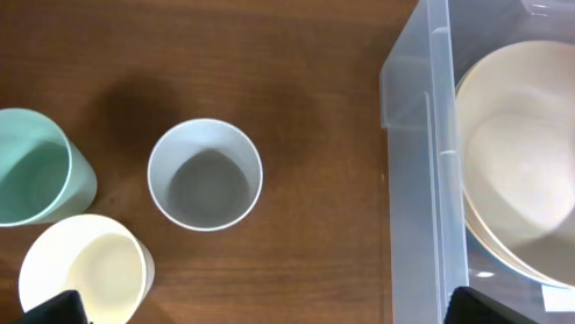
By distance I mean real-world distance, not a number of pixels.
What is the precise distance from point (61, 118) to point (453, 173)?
323 millimetres

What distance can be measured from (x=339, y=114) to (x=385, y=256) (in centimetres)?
13.9

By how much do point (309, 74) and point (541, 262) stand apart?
0.26m

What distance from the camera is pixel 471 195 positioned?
1.131 ft

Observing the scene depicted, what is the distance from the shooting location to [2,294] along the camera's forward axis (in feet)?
0.95

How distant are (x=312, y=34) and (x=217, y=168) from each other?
16.9cm

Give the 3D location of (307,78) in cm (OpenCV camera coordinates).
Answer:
(1.9, -8.1, 37.4)

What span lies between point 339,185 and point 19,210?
0.27 m

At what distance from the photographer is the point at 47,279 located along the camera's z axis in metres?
0.24

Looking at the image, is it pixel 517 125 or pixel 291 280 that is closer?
pixel 291 280

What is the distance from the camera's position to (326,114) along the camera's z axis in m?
0.37

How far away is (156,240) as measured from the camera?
0.32 metres

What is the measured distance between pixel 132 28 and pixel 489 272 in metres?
0.41

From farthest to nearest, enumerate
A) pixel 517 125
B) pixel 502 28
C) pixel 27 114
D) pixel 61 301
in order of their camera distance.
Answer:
pixel 517 125, pixel 502 28, pixel 27 114, pixel 61 301

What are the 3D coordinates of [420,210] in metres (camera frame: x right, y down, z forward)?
(0.092, 0.034, 0.265)

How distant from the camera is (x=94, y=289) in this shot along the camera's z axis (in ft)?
0.95

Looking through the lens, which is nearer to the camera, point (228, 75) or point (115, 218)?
point (115, 218)

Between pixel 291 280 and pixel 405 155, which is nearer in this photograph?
pixel 405 155

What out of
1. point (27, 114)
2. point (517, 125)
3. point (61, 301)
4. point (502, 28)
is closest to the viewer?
point (61, 301)

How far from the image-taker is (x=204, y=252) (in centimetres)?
31.9

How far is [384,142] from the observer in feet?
1.21

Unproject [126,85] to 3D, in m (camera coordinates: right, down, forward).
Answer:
(-0.151, -0.071, 0.348)

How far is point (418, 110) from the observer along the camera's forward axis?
0.27m
